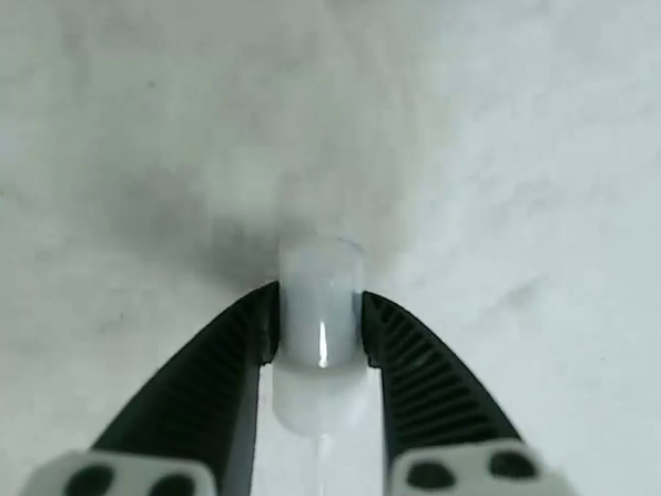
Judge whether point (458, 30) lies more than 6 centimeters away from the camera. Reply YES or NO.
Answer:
YES.
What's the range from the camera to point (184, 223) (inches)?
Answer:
Approx. 5.6 inches.
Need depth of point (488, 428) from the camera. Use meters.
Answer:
Approx. 0.089 meters.
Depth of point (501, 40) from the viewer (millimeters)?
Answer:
Approx. 135 millimeters.
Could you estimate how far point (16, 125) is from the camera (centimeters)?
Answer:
Approx. 12.5 centimeters.
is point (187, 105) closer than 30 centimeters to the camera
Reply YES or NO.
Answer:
YES.
